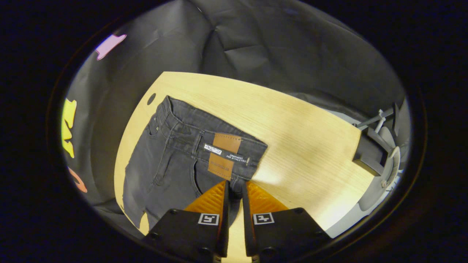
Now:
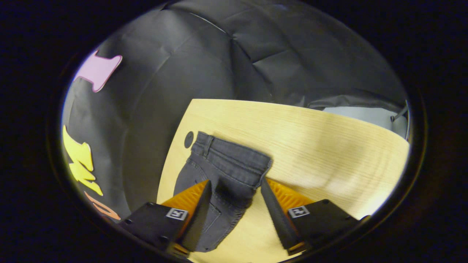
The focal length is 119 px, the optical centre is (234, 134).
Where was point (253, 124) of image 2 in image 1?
[187, 86]
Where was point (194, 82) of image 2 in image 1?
[169, 59]
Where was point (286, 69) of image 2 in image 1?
[252, 61]
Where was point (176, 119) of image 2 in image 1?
[146, 87]
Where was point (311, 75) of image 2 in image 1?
[275, 69]
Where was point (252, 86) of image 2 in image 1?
[218, 69]
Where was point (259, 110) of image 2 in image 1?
[194, 79]
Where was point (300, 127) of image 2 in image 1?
[208, 87]
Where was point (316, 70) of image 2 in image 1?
[281, 66]
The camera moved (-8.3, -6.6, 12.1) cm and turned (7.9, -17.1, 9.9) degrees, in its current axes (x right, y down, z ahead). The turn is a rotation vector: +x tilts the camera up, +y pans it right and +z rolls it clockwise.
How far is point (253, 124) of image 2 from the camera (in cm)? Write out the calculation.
Match in image 1: (187, 86)
Lens distortion: too large to triangulate
Depth ≈ 19.0 cm
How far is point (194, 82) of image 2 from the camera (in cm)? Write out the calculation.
Match in image 1: (169, 59)
Lens distortion: too large to triangulate
Depth ≈ 45.1 cm
